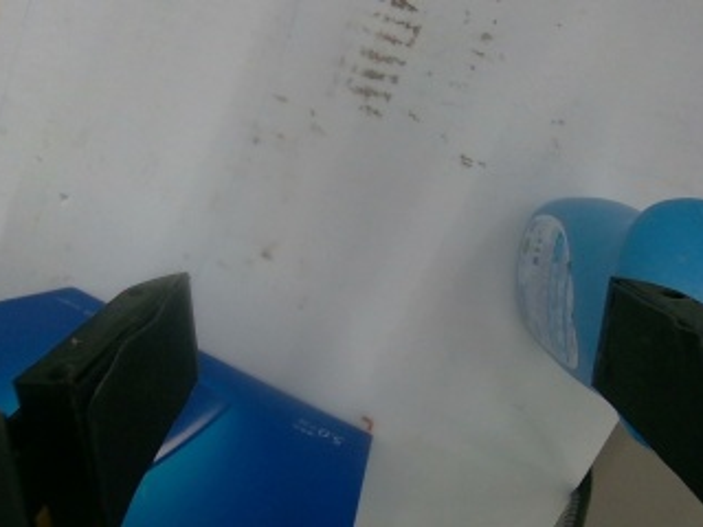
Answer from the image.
Compute the depth of the blue box near (255, 451) in camera coordinates. Use inches. Answer in JSON.
Answer: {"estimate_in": 10.4}
Tell me whether the spot at pixel (534, 284) is closer to the camera than the spot at pixel (486, 91). Answer in JSON.
Answer: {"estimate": true}
What's the z-distance of the blue bottle near (640, 264) from the camera? Use inches. Answer in JSON.
Answer: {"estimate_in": 6.0}
What depth would a depth sensor at the camera report for the spot at pixel (67, 124)? Use inches. Answer in JSON.
Answer: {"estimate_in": 13.1}
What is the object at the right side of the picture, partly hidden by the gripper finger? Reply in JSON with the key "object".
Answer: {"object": "blue bottle"}
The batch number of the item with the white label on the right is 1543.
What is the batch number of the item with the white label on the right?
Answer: Its batch number is 1543.
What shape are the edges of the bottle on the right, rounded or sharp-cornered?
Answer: The bottle has smooth, rounded edges.
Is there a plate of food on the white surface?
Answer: No, there is no plate of food on the white surface.
